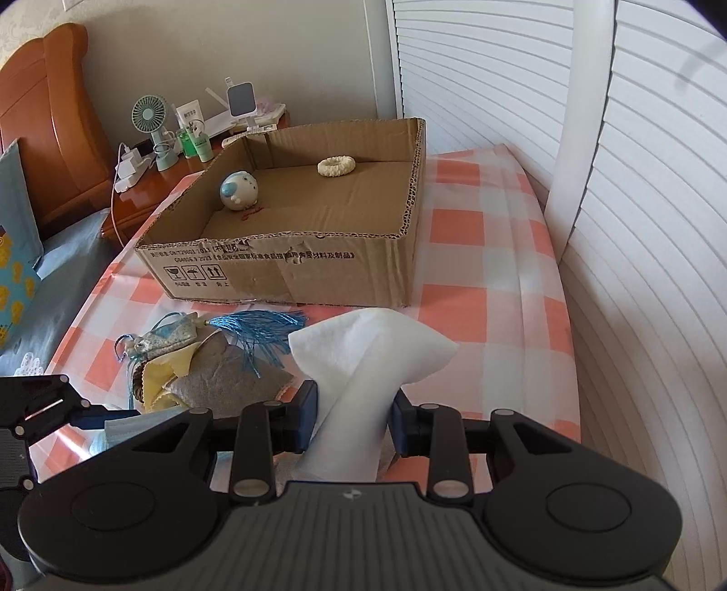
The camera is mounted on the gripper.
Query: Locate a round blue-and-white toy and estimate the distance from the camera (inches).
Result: 239,191, 14 in
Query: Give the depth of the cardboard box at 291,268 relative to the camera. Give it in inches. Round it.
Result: It's about 10 in away.
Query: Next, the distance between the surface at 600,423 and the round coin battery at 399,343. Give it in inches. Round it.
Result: No round coin battery in view, so I can't say.
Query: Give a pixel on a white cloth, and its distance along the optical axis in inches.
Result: 364,364, 5 in
